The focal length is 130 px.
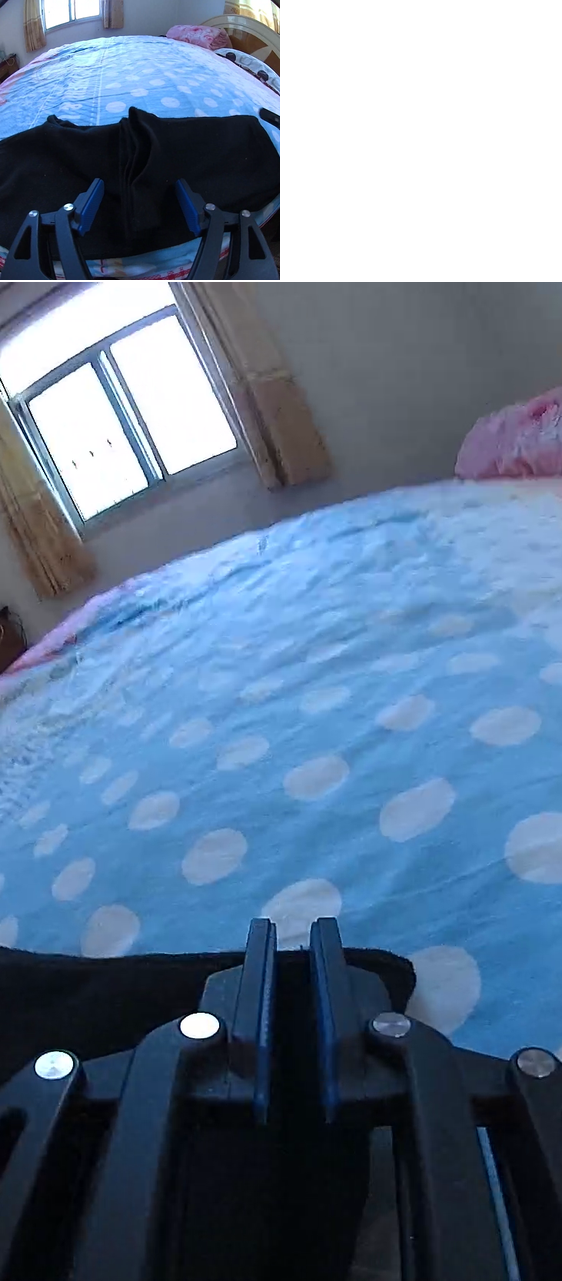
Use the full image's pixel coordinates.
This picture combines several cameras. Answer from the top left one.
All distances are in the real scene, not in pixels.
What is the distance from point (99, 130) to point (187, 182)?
0.327 ft

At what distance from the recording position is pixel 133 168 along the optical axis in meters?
0.11

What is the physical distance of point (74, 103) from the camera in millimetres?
198

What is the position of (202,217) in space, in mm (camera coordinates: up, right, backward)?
(-44, 36, -60)

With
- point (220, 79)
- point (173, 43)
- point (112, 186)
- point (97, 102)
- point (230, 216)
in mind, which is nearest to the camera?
point (230, 216)

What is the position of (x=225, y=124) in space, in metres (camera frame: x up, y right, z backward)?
(0.022, 0.110, -0.144)

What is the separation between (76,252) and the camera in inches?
1.35

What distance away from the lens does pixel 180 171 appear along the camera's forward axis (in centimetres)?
11.6

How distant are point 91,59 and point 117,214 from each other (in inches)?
18.54

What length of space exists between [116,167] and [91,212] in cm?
5.1

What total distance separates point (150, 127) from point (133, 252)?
0.12 metres

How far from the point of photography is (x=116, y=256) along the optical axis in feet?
0.25

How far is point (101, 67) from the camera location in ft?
1.04

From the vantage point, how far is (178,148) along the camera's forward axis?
124mm

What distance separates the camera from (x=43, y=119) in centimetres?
17.4

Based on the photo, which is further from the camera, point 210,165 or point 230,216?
point 210,165
